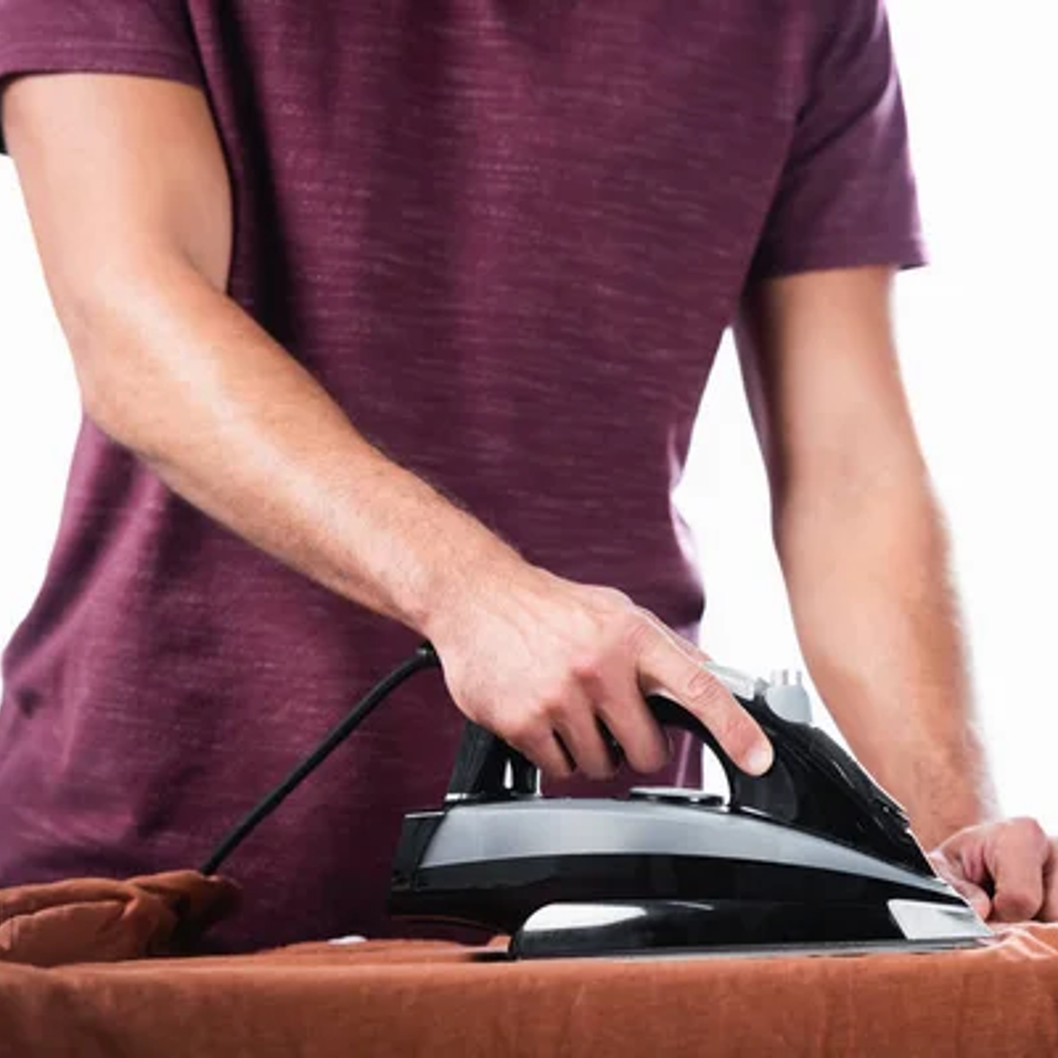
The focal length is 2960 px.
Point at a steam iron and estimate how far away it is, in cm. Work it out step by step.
Position in the image: (683, 853)
Edge pixels: (398, 847), (969, 905)
Size in pixels = √((969 − 398)² + (905 − 847)²) = 574 px
Actual size ≈ 27.5 cm
Depth = focal length × actual size / size in pixels = 2960 × 27.5 / 574 = 141.8 cm
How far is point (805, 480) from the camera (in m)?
2.067
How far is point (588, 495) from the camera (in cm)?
184.8
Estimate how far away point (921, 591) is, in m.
1.987
